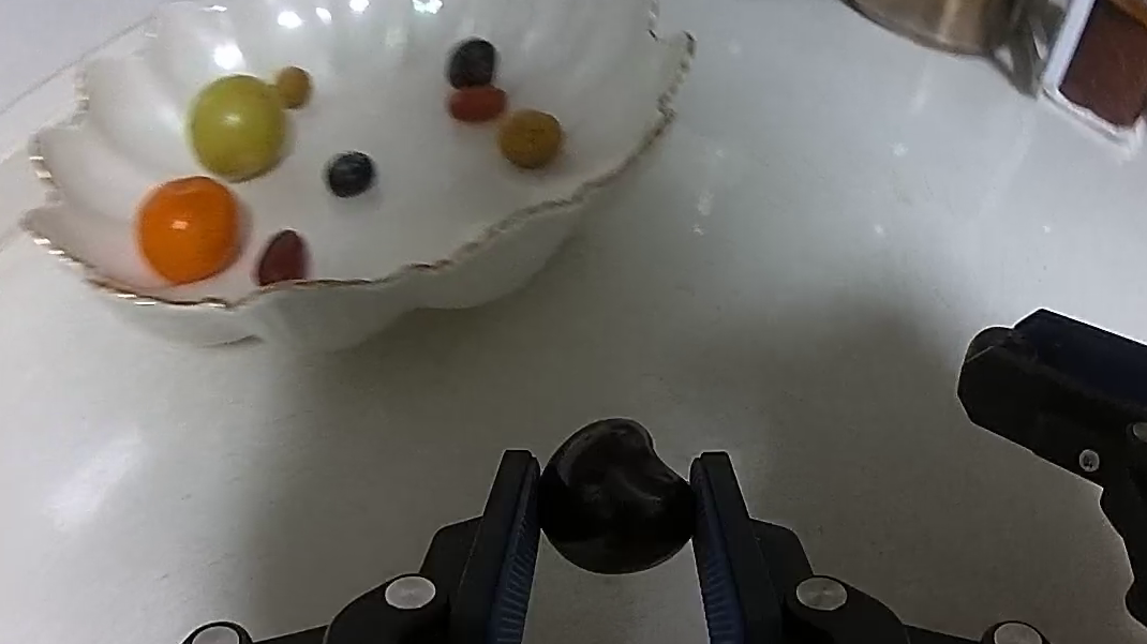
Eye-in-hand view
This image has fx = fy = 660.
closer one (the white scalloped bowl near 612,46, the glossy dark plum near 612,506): The glossy dark plum.
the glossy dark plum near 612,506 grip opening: 2.5 cm.
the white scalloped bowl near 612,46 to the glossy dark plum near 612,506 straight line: 23.4 cm.
